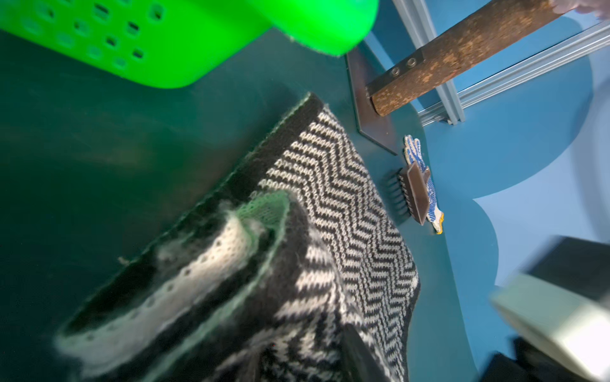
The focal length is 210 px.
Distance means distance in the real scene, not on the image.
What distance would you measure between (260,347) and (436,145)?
713mm

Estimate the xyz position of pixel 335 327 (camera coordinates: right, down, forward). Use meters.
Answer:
(0.011, 0.039, 0.071)

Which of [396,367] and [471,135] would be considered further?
[471,135]

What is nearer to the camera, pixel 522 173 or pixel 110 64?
pixel 110 64

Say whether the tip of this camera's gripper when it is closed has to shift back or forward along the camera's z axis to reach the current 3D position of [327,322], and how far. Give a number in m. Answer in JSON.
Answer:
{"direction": "back", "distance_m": 0.026}

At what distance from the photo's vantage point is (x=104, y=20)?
0.07m

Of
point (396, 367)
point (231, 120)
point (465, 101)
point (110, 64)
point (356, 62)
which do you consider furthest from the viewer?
point (465, 101)

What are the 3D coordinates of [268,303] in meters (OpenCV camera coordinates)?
(-0.009, 0.026, 0.057)

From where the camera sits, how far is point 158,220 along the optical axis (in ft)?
0.31

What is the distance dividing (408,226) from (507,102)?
476 mm

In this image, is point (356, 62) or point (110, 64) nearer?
point (110, 64)

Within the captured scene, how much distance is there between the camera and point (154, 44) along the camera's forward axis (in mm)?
75

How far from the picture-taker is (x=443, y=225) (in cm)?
58.9

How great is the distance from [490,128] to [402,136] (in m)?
0.33

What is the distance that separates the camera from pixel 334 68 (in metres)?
0.25

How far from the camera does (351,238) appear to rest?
16.8 cm

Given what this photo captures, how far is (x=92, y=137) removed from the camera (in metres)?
0.09

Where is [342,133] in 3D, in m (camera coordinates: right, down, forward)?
(0.032, -0.048, 0.165)

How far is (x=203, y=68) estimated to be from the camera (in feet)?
0.29

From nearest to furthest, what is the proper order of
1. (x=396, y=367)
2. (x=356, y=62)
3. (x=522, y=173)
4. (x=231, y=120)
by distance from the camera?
(x=231, y=120) < (x=396, y=367) < (x=356, y=62) < (x=522, y=173)

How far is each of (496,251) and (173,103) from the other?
0.70 metres

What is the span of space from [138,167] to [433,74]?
0.32 meters

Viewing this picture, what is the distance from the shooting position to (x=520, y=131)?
1.677 feet

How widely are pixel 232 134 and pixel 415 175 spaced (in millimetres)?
329

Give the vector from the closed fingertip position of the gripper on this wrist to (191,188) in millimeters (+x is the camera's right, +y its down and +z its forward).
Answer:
(-57, -56, 13)

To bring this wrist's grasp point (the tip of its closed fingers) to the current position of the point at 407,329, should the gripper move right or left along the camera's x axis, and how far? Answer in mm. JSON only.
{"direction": "right", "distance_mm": 106}

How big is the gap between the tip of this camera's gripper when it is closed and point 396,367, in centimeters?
15.7
